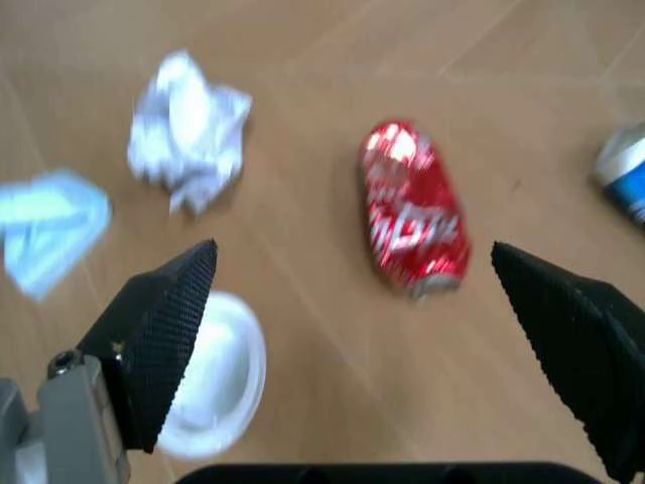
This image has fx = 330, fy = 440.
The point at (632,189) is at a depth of 29.1 cm.
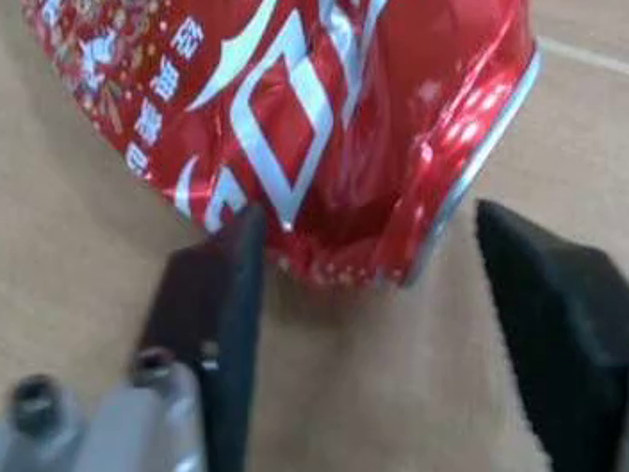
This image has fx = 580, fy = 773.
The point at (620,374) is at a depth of 8.6 cm.
